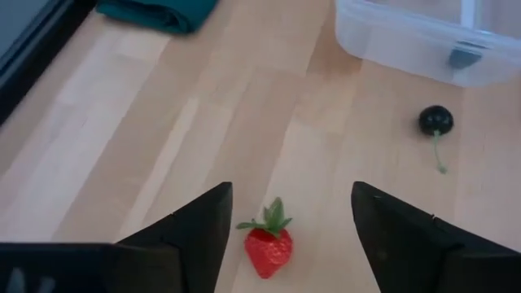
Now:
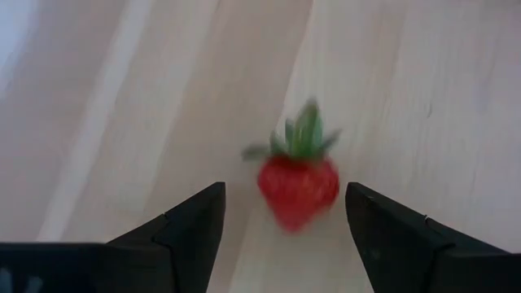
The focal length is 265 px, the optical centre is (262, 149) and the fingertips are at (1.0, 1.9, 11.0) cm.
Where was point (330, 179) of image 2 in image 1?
[285, 245]
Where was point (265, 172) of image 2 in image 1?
[249, 239]
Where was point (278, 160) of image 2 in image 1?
[256, 232]
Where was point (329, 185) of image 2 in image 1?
[284, 249]
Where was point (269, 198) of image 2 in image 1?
[251, 257]
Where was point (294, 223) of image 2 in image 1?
[266, 273]
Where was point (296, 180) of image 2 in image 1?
[268, 245]
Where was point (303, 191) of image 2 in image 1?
[269, 252]
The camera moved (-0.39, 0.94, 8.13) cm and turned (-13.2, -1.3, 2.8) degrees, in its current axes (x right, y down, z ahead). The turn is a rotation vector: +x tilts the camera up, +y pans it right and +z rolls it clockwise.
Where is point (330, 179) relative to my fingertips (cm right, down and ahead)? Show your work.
In image 1: (285, 245)
Lens distortion: small
Corrected for the turn = (285, 245) rotated by (13.2, 1.3, -2.8) degrees = (293, 179)
Disparity in x = 293 - 330 = -37 px
Pixels from centre = 293 - 262 = 31 px
Depth = (focal length * move right - pixels from centre * move ahead) / disparity = (265 * (-0.39) - 31 * 8.13) / (-37) = (-103.35 - 252.03) / (-37) = -355.38 / (-37) = 9.6 cm
Right of the camera = (x - centre x) * depth / focal length = (330 - 262) * 9.6 / 265 = 2.5 cm
Down from the camera = (y - centre y) * depth / focal length = (179 - 149) * 9.6 / 265 = 1.1 cm
Offset = (right, down, depth) - fingertips = (2.5, 1.1, 9.6) - (1.0, 1.9, 11.0) = (1.5, -0.8, -1.4) cm
If I closed now, would that point be between the fingertips? maybe
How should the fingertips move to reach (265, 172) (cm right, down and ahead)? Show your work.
In image 1: (249, 239)
Lens distortion: small
Corrected for the turn = (249, 239) rotated by (13.2, 1.3, -2.8) degrees = (258, 175)
Disparity in x = 258 - 265 = -7 px, too small to triangulate
Depth by eye: about 11.0 cm
Right of the camera = (x - centre x) * depth / focal length = (265 - 262) * 11.0 / 265 = 0.1 cm
Down from the camera = (y - centre y) * depth / focal length = (172 - 149) * 11.0 / 265 = 1.0 cm
Offset = (right, down, depth) - fingertips = (0.1, 1.0, 11.0) - (1.0, 1.9, 11.0) = (-0.9, -0.9, 0.0) cm
If I closed now, would that point be between the fingertips? yes
